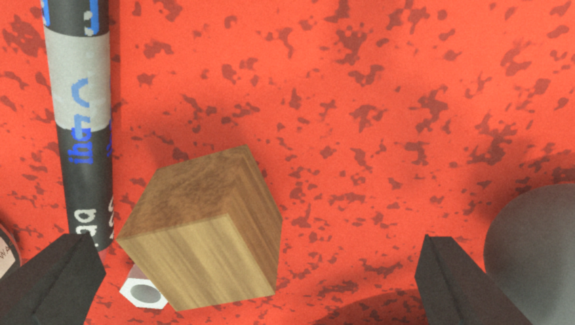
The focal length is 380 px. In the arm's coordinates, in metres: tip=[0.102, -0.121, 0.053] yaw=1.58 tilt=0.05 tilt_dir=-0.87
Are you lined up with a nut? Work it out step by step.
Nut: pixel (142, 291)
Spot straight below the gripper: (265, 203)
Error right in the picture ~ -0.046 m
Error up in the picture ~ -0.040 m
Picture right, in the arm's axes = (cos(yaw), sin(yaw)) = (cos(1.58), sin(1.58)) = (-0.009, 1.000)
Picture up, in the arm's axes = (-sin(yaw), cos(yaw)) = (-1.000, -0.009)
Move = error right * picture right + error up * picture up = -0.046 * (-0.009, 1.000) + (-0.040) * (-1.000, -0.009) = (0.040, -0.046) m
New position = tip + move = (0.102, -0.121) + (0.040, -0.046) = (0.142, -0.167) m
Length of the move = sqrt(0.040**2 + (-0.046)**2) = 0.061 m
Lined up (within 0.02 m)? 0.061 >= 0.02, so no
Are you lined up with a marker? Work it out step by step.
Marker: pixel (83, 112)
Spot straight below the gripper: (265, 203)
Error right in the picture ~ -0.040 m
Error up in the picture ~ 0.036 m
Picture right, in the arm's axes = (cos(yaw), sin(yaw)) = (cos(1.58), sin(1.58)) = (-0.009, 1.000)
Picture up, in the arm's axes = (-sin(yaw), cos(yaw)) = (-1.000, -0.009)
Move = error right * picture right + error up * picture up = -0.040 * (-0.009, 1.000) + 0.036 * (-1.000, -0.009) = (-0.036, -0.040) m
New position = tip + move = (0.102, -0.121) + (-0.036, -0.040) = (0.066, -0.161) m
Length of the move = sqrt((-0.036)**2 + (-0.040)**2) = 0.054 m
Lined up (within 0.02 m)? 0.054 >= 0.02, so no
